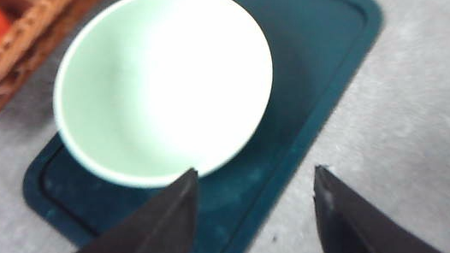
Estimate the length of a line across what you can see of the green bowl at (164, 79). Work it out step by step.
Real size ≈ 13.3 cm
Edge pixels: (54, 113), (271, 58)
Size in pixels = √((271 - 54)² + (113 - 58)²) = 224 px
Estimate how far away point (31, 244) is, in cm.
26.5
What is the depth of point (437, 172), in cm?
25.9
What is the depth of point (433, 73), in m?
0.286
